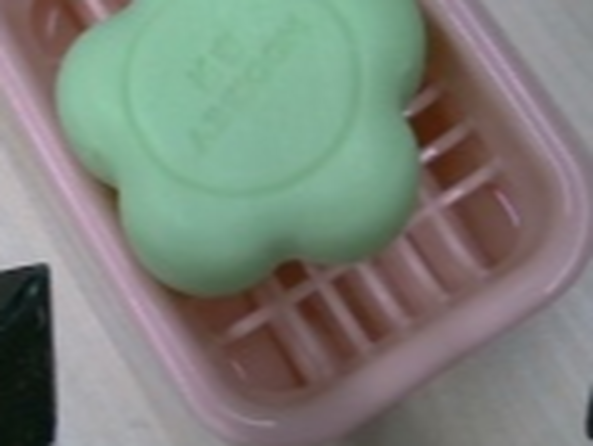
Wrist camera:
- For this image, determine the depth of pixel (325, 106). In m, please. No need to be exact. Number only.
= 0.13
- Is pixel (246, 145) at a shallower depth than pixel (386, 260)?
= yes
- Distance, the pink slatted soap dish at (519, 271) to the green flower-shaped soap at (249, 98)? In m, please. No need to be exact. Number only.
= 0.06
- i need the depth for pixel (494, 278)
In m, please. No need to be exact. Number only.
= 0.15
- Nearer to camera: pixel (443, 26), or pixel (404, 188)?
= pixel (404, 188)
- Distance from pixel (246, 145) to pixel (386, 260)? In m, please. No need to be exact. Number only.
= 0.05
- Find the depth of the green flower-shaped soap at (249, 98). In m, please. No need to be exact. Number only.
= 0.13
